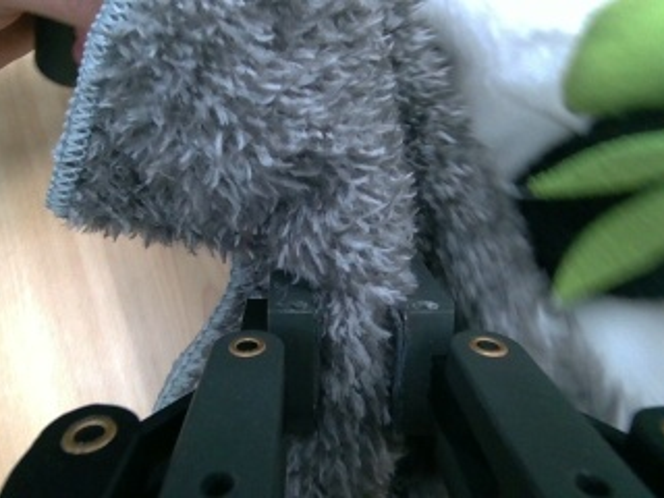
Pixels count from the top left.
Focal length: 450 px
the grey cloth at (281,156) camera depth (mm): 81
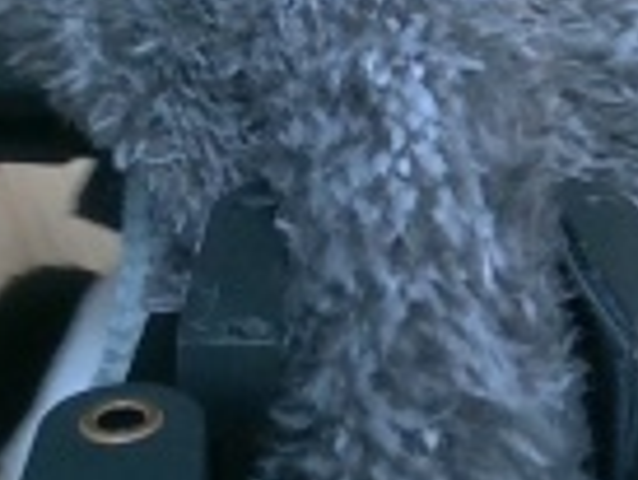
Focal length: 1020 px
the surface at (430,151) camera depth (mm): 82
